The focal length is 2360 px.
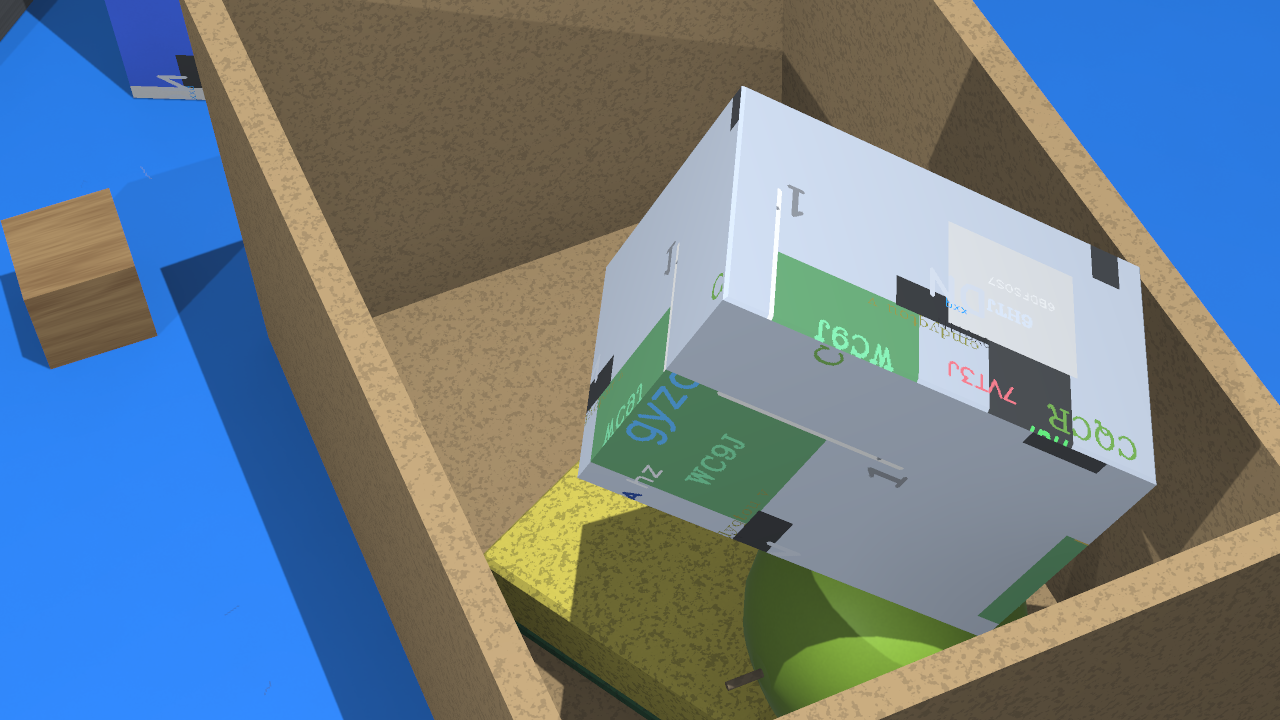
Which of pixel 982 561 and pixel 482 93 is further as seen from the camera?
pixel 482 93

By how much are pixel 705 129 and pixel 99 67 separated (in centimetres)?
24.4

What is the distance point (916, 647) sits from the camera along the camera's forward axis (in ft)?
1.939

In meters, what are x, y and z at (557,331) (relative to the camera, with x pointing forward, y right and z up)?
(0.805, -0.028, 0.010)

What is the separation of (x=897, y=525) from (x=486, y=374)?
0.266m

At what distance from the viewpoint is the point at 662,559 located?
27.33 inches

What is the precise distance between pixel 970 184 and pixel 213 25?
0.220 meters

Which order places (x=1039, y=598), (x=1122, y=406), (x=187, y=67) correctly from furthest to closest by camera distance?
(x=187, y=67), (x=1039, y=598), (x=1122, y=406)

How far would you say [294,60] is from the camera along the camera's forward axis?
70.8cm

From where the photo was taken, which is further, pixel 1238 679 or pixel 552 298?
pixel 552 298

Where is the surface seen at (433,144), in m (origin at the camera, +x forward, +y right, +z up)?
(0.760, -0.066, 0.069)

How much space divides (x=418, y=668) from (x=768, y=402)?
0.723ft

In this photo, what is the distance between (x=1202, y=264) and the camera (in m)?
0.816

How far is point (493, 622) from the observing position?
0.541 metres

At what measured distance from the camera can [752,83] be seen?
2.633 ft

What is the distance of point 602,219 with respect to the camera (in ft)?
2.701

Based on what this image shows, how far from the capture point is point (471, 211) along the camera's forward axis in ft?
2.598
